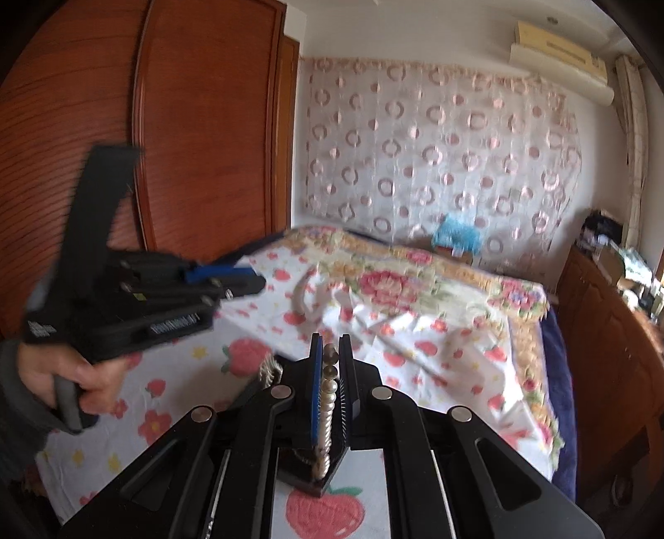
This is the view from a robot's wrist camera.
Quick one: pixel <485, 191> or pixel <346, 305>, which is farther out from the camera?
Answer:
pixel <485, 191>
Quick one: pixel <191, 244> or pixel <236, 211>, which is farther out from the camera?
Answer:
pixel <236, 211>
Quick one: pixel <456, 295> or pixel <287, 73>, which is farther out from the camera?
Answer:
pixel <287, 73>
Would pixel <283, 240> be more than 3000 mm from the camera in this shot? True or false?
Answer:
False.
